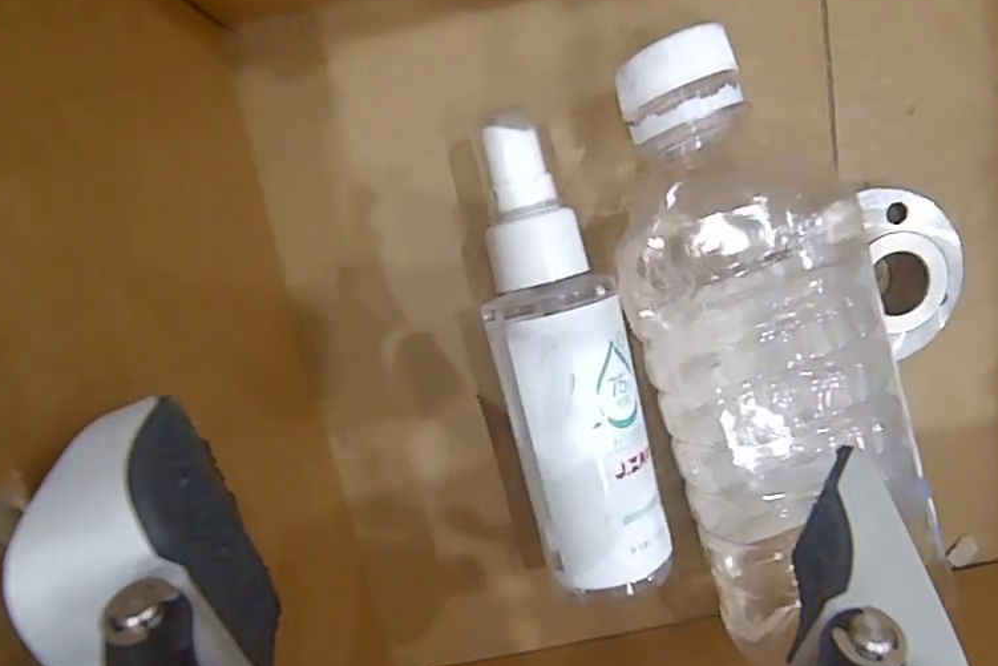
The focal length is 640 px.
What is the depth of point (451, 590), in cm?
22.5
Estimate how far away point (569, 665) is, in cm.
22.4
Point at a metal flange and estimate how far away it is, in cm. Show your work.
Location: (920, 266)
Edge pixels: (902, 189), (935, 338)
Size in the image = sqrt((935 - 902)**2 + (338 - 189)**2) = 153 px
Actual size ~ 4.6 cm
Distance from the camera = focal length * actual size / size in the image = 640 * 4.6 / 153 = 19.2 cm
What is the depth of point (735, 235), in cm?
15.4
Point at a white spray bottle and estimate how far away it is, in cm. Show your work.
Location: (574, 379)
Edge pixels: (500, 121), (626, 593)
Size in the image = sqrt((626 - 500)**2 + (593 - 121)**2) = 489 px
Actual size ~ 13.5 cm
Distance from the camera = focal length * actual size / size in the image = 640 * 13.5 / 489 = 17.7 cm
